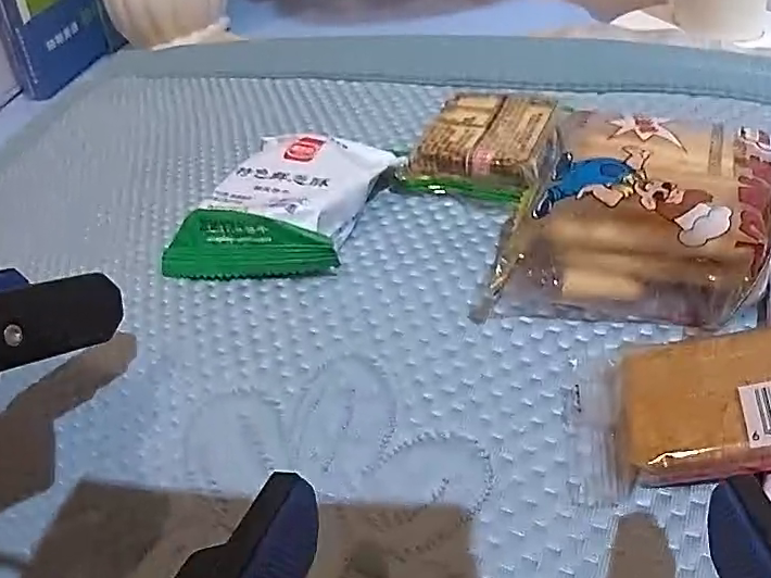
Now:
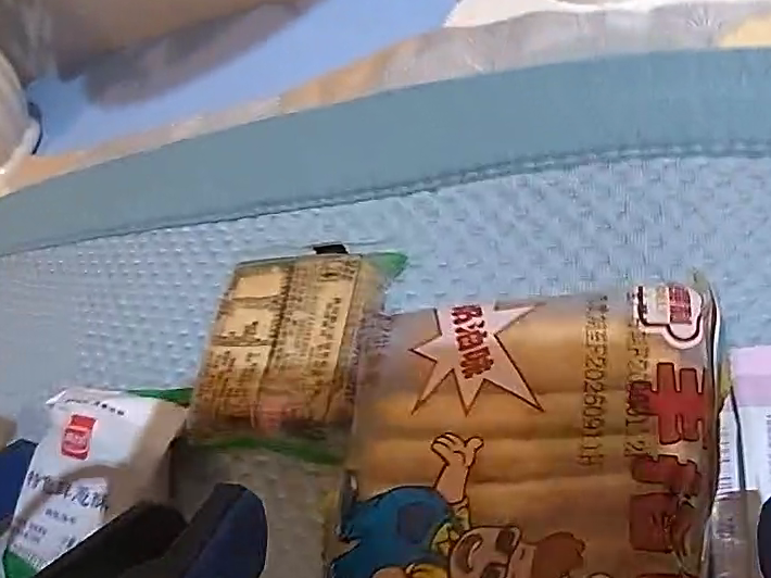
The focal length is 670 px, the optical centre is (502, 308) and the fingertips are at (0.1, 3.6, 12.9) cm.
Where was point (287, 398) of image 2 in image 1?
[496, 152]
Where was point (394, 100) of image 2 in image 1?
[580, 42]
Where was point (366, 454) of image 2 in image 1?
[575, 151]
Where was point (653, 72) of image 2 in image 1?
[753, 62]
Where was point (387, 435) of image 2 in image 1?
[587, 146]
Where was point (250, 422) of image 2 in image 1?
[464, 163]
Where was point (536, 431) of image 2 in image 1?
[683, 158]
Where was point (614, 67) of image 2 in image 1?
[727, 56]
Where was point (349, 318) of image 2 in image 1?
[547, 123]
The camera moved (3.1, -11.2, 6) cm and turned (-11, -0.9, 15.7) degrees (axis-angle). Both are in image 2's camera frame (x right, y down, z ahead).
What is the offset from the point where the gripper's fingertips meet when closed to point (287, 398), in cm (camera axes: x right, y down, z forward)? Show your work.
Same point in image 1: (496, 152)
Lens distortion: small
With the camera's turn undone = (496, 152) rotated by (11, 0.9, -15.7) degrees = (443, 17)
Disparity in y = 17 - 398 = -381 px
Pixels from centre = 17 - 308 = -291 px
Depth = (focal length * move down - pixels from centre * move ahead) / disparity = (670 * (-11.2) - (-291) * 6) / (-381) = (-7504 - (-1746)) / (-381) = -5758 / (-381) = 15.1 cm
Right of the camera ~ -5.1 cm
Down from the camera ~ 2.1 cm
Offset = (right, down, depth) - fingertips = (-5.1, 2.1, 15.1) - (0.1, 3.6, 12.9) = (-5.2, -1.5, 2.2) cm
Would the fingertips close on that exact spot? no
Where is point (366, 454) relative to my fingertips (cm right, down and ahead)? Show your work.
Same point in image 1: (575, 151)
Lens distortion: small
With the camera's turn undone = (575, 151) rotated by (11, 0.9, -15.7) degrees = (524, -9)
Disparity in y = -9 - 454 = -463 px
Pixels from centre = -9 - 308 = -317 px
Depth = (focal length * move down - pixels from centre * move ahead) / disparity = (670 * (-11.2) - (-317) * 6) / (-463) = (-7504 - (-1902)) / (-463) = -5602 / (-463) = 12.1 cm
Right of the camera = (x - centre x) * depth / focal length = (366 - 502) * 12.1 / 670 = -2.5 cm
Down from the camera = (y - centre y) * depth / focal length = (454 - 308) * 12.1 / 670 = 2.6 cm
Offset = (right, down, depth) - fingertips = (-2.5, 2.6, 12.1) - (0.1, 3.6, 12.9) = (-2.6, -1.0, -0.8) cm
Would the fingertips close on that exact spot? maybe
